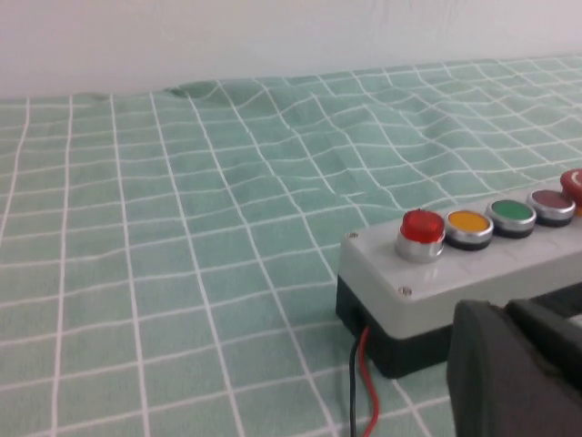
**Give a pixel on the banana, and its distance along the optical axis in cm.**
Not in the image.

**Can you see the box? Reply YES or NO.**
YES.

